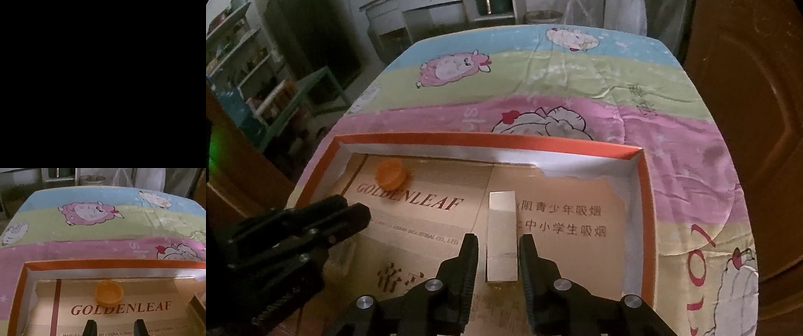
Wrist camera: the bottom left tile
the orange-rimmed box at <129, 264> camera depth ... 18 centimetres
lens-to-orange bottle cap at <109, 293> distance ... 16 centimetres
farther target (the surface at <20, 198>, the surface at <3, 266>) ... the surface at <20, 198>
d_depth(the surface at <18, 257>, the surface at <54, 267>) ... 4 centimetres
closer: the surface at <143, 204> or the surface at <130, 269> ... the surface at <130, 269>
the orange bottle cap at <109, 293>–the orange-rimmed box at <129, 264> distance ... 4 centimetres
